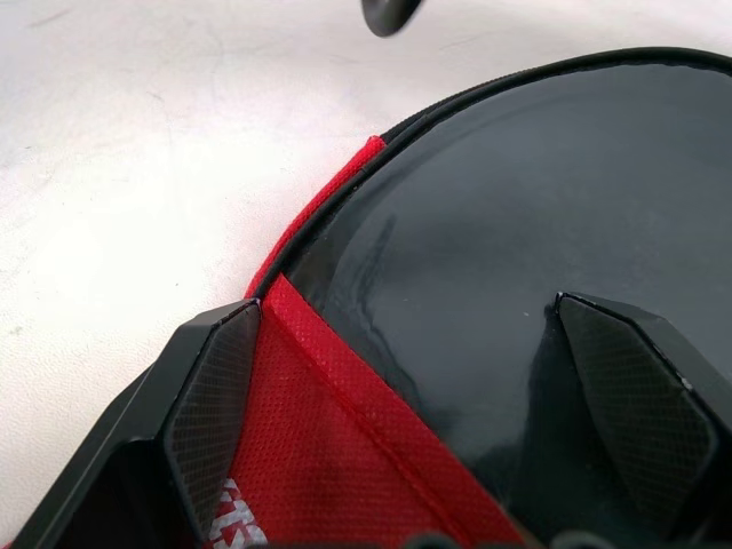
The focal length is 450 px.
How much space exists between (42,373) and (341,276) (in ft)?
0.247

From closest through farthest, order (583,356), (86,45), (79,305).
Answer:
(583,356), (79,305), (86,45)

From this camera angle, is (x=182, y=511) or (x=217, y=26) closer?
(x=182, y=511)

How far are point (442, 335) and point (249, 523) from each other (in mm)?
53

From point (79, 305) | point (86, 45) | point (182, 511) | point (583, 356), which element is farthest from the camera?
point (86, 45)

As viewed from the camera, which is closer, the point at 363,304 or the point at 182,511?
the point at 182,511

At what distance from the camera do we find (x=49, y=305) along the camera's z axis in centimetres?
11.7

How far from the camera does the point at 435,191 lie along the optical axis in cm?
11.4

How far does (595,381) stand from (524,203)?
0.051 meters

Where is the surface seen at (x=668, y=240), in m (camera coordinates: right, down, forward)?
(0.079, -0.009, 0.115)

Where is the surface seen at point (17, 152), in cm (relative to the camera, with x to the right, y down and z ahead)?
(-11.4, -4.1, 14.9)

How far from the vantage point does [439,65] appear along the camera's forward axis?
0.176 metres

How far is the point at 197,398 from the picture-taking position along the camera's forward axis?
69 mm

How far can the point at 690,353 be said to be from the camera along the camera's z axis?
0.069 meters

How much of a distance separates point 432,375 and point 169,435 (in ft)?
0.175

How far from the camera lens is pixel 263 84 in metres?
0.171

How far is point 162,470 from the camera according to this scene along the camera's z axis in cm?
6.1

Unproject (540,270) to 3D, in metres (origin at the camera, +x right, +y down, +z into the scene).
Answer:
(0.044, -0.001, 0.109)

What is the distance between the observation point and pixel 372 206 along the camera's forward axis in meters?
0.112

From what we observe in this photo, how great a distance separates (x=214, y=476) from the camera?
7.3cm

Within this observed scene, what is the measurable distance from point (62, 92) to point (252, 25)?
0.079m

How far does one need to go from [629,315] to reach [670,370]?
14 mm

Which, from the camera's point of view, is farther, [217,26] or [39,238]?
[217,26]
